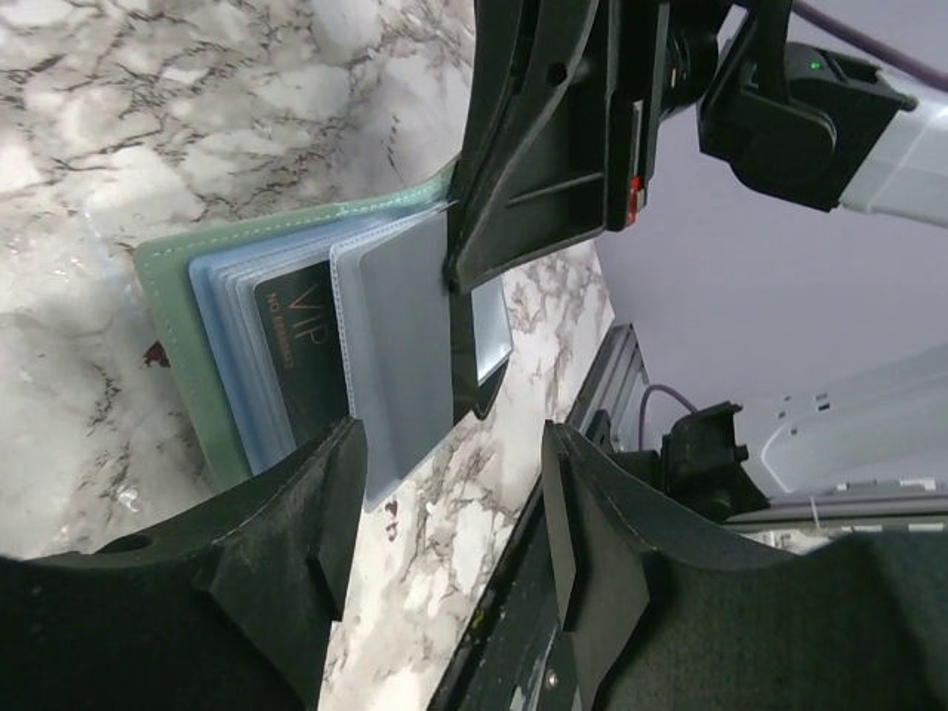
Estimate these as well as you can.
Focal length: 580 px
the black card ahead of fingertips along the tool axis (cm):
3.6
